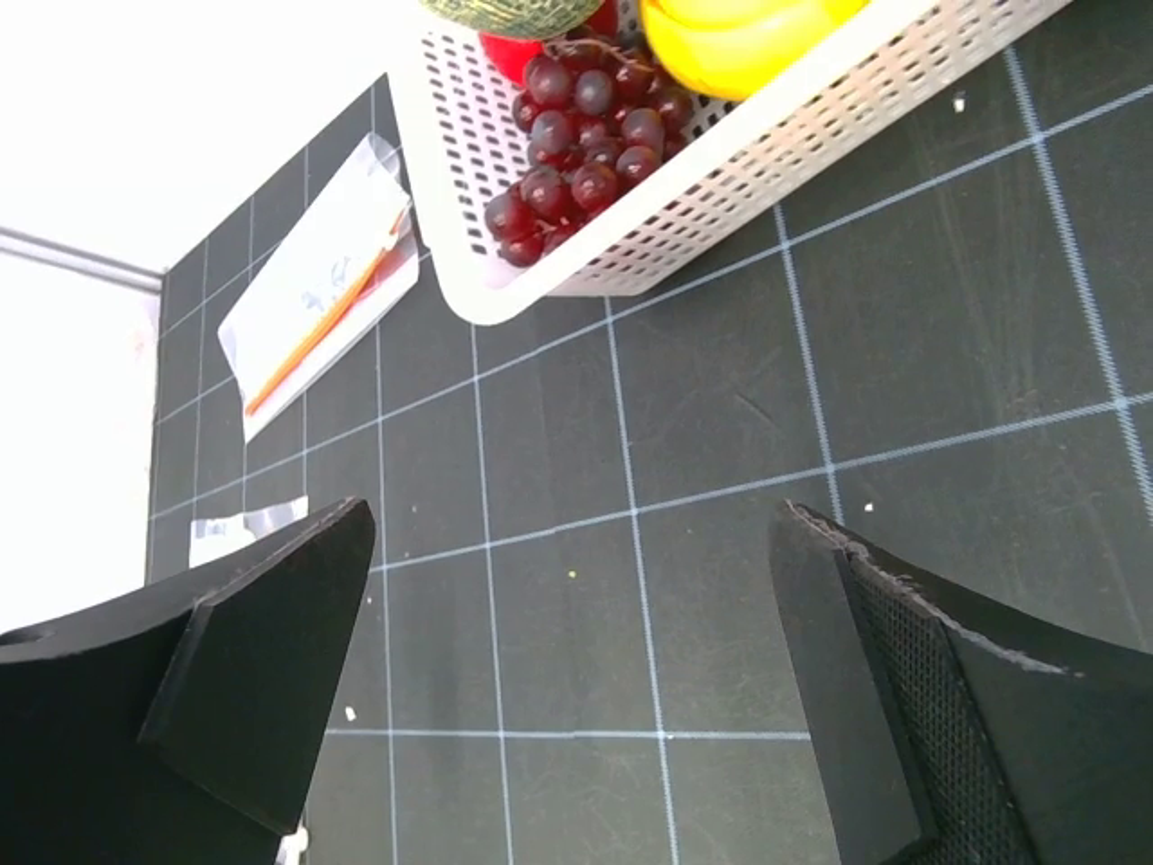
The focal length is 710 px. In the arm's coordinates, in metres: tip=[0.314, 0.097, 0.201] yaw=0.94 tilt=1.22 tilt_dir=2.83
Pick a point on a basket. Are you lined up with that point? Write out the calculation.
Basket: pixel (862, 91)
Going straight down, the gripper lands at: (869, 555)
Gap right in the image: about 0.034 m
Gap up in the image: about 0.164 m
Image right, in the arm's axes = (cos(yaw), sin(yaw)) = (cos(0.94), sin(0.94)) = (0.590, 0.808)
Image up, in the arm's axes = (-sin(yaw), cos(yaw)) = (-0.808, 0.590)
Move = gap right * image right + gap up * image up = 0.034 * (0.590, 0.808) + 0.164 * (-0.808, 0.590) = (-0.112, 0.124) m
New position = tip + move = (0.314, 0.097) + (-0.112, 0.124) = (0.202, 0.221) m
Length of the move = sqrt((-0.112)^2 + 0.124^2) = 0.167 m
Lined up (within 0.02 m)? 0.167 >= 0.02, so no
